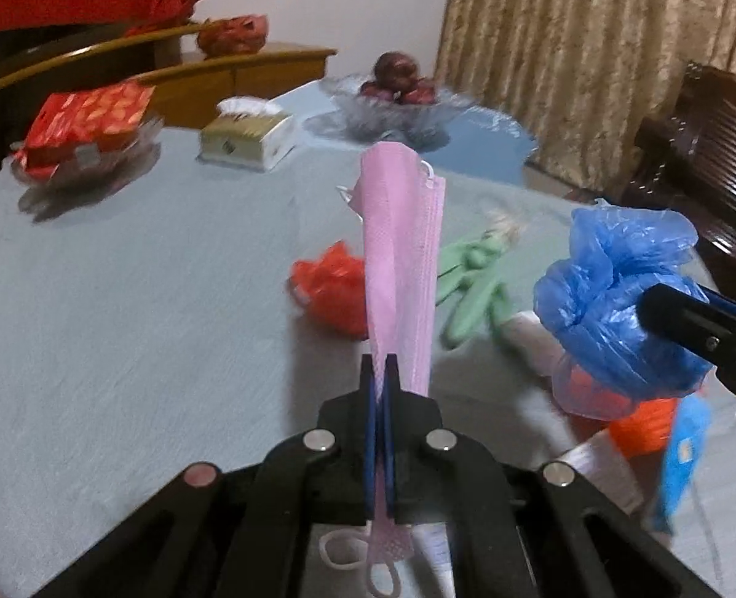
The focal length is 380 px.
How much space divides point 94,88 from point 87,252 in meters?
0.886

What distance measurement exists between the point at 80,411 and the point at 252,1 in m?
1.711

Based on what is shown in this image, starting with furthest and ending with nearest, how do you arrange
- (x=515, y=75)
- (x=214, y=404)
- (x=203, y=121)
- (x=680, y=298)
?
(x=515, y=75) > (x=203, y=121) > (x=214, y=404) > (x=680, y=298)

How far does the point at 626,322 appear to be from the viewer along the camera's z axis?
0.128m

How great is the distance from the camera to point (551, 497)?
0.204 feet

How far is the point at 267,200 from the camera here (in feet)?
1.394

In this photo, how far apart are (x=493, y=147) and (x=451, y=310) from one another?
49.6cm

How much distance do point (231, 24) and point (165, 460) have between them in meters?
1.333

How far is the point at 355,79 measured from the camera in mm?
625

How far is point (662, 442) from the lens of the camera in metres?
0.177

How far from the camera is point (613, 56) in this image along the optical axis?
4.625 feet

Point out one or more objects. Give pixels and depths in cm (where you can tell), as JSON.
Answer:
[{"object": "green glove", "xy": [473, 284], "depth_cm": 30.8}, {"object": "dark wooden chair", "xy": [732, 149]}, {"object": "blue bag", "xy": [615, 302], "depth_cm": 13.4}, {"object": "red plastic bag", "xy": [332, 290], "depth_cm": 26.7}, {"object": "folded pink face mask", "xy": [403, 253], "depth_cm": 14.8}]

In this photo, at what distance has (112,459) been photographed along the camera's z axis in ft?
0.596

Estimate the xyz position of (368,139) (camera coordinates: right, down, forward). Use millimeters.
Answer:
(-1, -269, 602)

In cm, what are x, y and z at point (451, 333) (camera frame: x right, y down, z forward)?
(6.1, 2.6, 27.5)

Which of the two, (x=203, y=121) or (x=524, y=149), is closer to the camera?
(x=524, y=149)

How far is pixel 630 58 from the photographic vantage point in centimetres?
134.3

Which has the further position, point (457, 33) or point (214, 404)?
point (457, 33)
